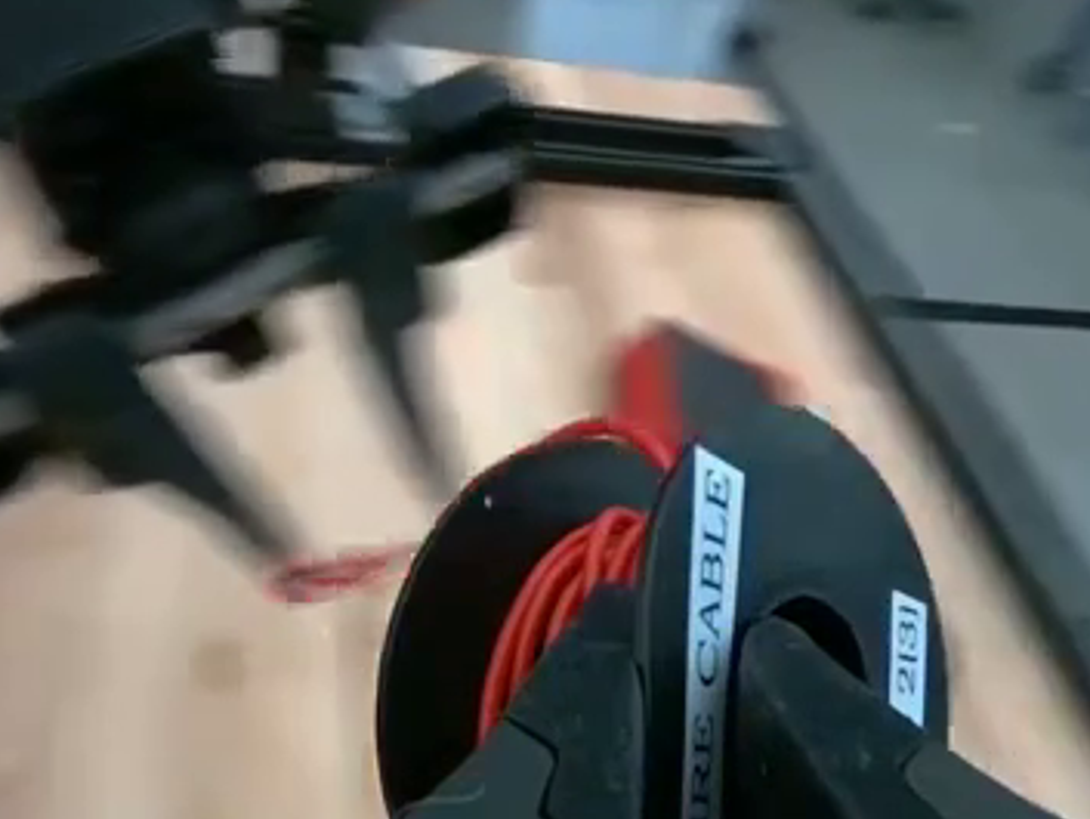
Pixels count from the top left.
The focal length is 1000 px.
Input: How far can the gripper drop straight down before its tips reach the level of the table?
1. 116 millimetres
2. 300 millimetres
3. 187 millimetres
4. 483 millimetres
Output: 2
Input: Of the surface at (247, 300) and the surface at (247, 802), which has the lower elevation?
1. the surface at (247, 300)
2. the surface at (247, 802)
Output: 2
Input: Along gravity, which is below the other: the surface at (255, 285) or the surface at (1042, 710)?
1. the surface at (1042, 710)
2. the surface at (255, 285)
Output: 1
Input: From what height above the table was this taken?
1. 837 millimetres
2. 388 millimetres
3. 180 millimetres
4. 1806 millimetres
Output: 2
